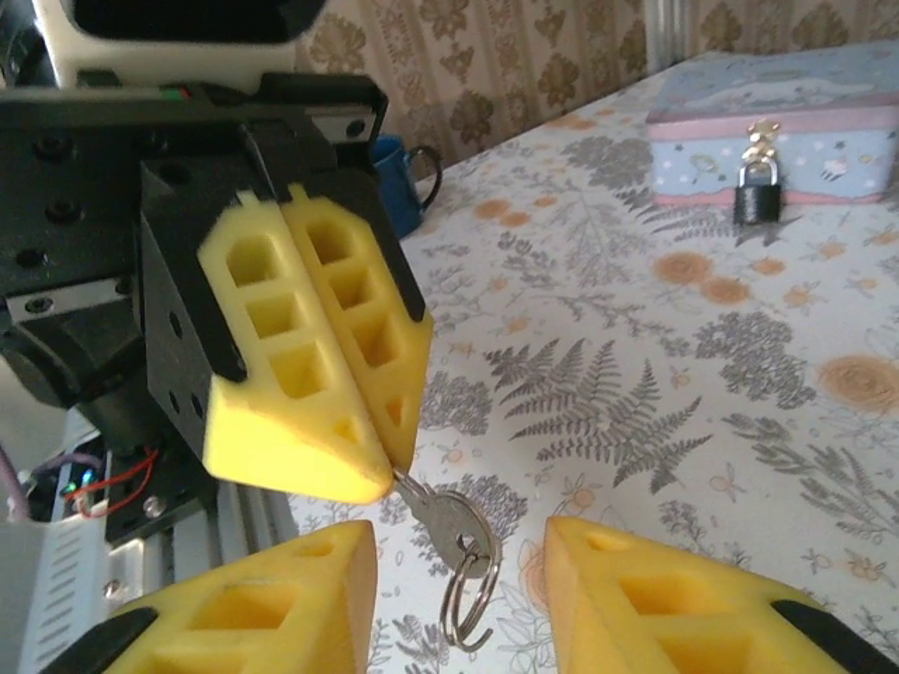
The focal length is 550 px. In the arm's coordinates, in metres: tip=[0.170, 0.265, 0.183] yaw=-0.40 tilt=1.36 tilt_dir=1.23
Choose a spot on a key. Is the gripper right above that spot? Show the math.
Key: pixel (443, 518)
Spot straight below the gripper: (477, 580)
Error right in the picture ≈ -0.004 m
Error up in the picture ≈ 0.010 m
Picture right, in the arm's axes = (cos(yaw), sin(yaw)) = (cos(-0.40), sin(-0.40)) = (0.921, -0.389)
Picture up, in the arm's axes = (-sin(yaw), cos(yaw)) = (0.389, 0.921)
Move = error right × picture right + error up × picture up = -0.004 × (0.921, -0.389) + 0.010 × (0.389, 0.921) = (0.000, 0.011) m
Target = tip + move = (0.170, 0.265) + (0.000, 0.011) = (0.170, 0.276) m
Distance to move = √(0.000² + 0.011²) = 0.011 m
Lined up (within 0.02 m)? 0.011 < 0.02, so yes
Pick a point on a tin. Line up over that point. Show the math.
Tin: pixel (773, 118)
Spot straight below the gripper: (477, 580)
Error right in the picture ≈ 0.220 m
Error up in the picture ≈ 0.360 m
Picture right, in the arm's axes = (cos(yaw), sin(yaw)) = (cos(-0.40), sin(-0.40)) = (0.921, -0.389)
Picture up, in the arm's axes = (-sin(yaw), cos(yaw)) = (0.389, 0.921)
Move = error right × picture right + error up × picture up = 0.220 × (0.921, -0.389) + 0.360 × (0.389, 0.921) = (0.343, 0.246) m
Target = tip + move = (0.170, 0.265) + (0.343, 0.246) = (0.513, 0.511) m
Distance to move = √(0.343² + 0.246²) = 0.422 m
Already lined up (within 0.02 m)? 0.422 ≥ 0.02, so no
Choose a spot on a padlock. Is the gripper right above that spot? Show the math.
Padlock: pixel (759, 194)
Spot straight below the gripper: (477, 580)
Error right in the picture ≈ 0.205 m
Error up in the picture ≈ 0.341 m
Picture right, in the arm's axes = (cos(yaw), sin(yaw)) = (cos(-0.40), sin(-0.40)) = (0.921, -0.389)
Picture up, in the arm's axes = (-sin(yaw), cos(yaw)) = (0.389, 0.921)
Move = error right × picture right + error up × picture up = 0.205 × (0.921, -0.389) + 0.341 × (0.389, 0.921) = (0.321, 0.234) m
Target = tip + move = (0.170, 0.265) + (0.321, 0.234) = (0.491, 0.499) m
Distance to move = √(0.321² + 0.234²) = 0.397 m
Lined up (within 0.02 m)? 0.397 ≥ 0.02, so no
